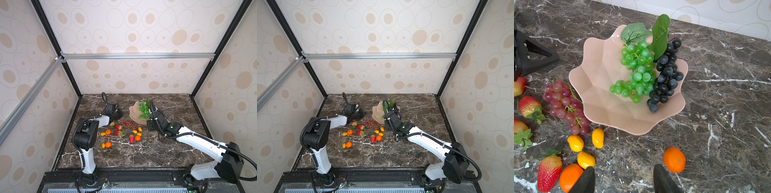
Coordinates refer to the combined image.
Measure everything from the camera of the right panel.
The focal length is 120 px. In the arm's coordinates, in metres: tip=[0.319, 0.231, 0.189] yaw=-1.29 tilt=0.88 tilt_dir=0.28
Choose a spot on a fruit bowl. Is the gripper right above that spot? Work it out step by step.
Fruit bowl: pixel (601, 70)
Going straight down, the gripper lands at: (623, 164)
Gap right in the image: about -0.054 m
Gap up in the image: about 0.205 m
Image right, in the arm's axes = (cos(yaw), sin(yaw)) = (cos(-1.29), sin(-1.29)) = (0.277, -0.961)
Image up, in the arm's axes = (-sin(yaw), cos(yaw)) = (0.961, 0.277)
Move = gap right * image right + gap up * image up = -0.054 * (0.277, -0.961) + 0.205 * (0.961, 0.277) = (0.182, 0.109) m
Target = tip + move = (0.319, 0.231) + (0.182, 0.109) = (0.501, 0.340) m
Distance to move = sqrt(0.182^2 + 0.109^2) = 0.212 m
Lined up (within 0.02 m)? 0.212 >= 0.02, so no
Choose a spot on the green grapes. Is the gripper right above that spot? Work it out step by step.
Green grapes: pixel (637, 75)
Going straight down, the gripper lands at: (623, 164)
Gap right in the image: about 0.030 m
Gap up in the image: about 0.160 m
Image right, in the arm's axes = (cos(yaw), sin(yaw)) = (cos(-1.29), sin(-1.29)) = (0.277, -0.961)
Image up, in the arm's axes = (-sin(yaw), cos(yaw)) = (0.961, 0.277)
Move = gap right * image right + gap up * image up = 0.030 * (0.277, -0.961) + 0.160 * (0.961, 0.277) = (0.162, 0.015) m
Target = tip + move = (0.319, 0.231) + (0.162, 0.015) = (0.481, 0.246) m
Distance to move = sqrt(0.162^2 + 0.015^2) = 0.163 m
Lined up (within 0.02 m)? 0.163 >= 0.02, so no
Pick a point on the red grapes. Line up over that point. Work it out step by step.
Red grapes: pixel (565, 104)
Going straight down, the gripper lands at: (623, 164)
Gap right in the image: about -0.125 m
Gap up in the image: about 0.114 m
Image right, in the arm's axes = (cos(yaw), sin(yaw)) = (cos(-1.29), sin(-1.29)) = (0.277, -0.961)
Image up, in the arm's axes = (-sin(yaw), cos(yaw)) = (0.961, 0.277)
Move = gap right * image right + gap up * image up = -0.125 * (0.277, -0.961) + 0.114 * (0.961, 0.277) = (0.075, 0.152) m
Target = tip + move = (0.319, 0.231) + (0.075, 0.152) = (0.394, 0.383) m
Distance to move = sqrt(0.075^2 + 0.152^2) = 0.169 m
Lined up before moving (within 0.02 m)? 0.169 >= 0.02, so no
